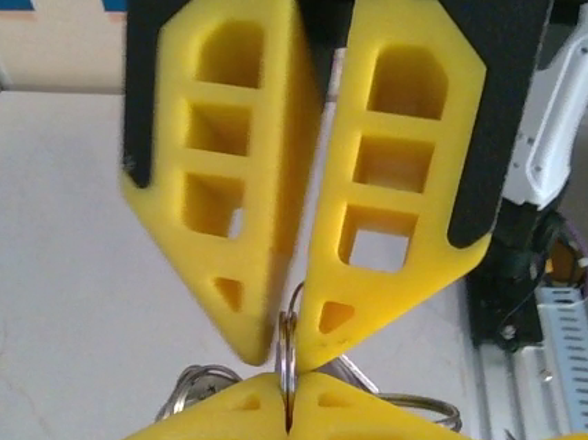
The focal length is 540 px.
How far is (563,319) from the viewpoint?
0.57 m

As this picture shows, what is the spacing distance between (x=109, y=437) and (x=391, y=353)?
280mm

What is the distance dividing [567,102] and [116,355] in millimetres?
476

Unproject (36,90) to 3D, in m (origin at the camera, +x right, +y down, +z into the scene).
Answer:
(-0.438, -0.221, 0.902)

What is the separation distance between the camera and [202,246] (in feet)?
0.29

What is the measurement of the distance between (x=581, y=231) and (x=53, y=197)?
662 mm

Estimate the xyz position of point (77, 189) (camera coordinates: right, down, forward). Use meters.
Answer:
(-0.289, -0.041, 0.718)

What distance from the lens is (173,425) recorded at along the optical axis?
2.95 inches

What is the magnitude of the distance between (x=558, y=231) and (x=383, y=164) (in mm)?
490

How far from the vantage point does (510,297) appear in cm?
56.2

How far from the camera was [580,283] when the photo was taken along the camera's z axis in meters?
0.59

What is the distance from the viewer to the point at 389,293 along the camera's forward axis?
83mm

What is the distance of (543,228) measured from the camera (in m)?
0.51

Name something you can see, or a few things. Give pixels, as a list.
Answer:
- thin grey keyring (287, 370)

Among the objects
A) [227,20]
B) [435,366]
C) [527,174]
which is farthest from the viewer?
[435,366]

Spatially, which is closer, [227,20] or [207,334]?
[227,20]

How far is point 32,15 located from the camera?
31.49 inches

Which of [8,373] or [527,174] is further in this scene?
[8,373]
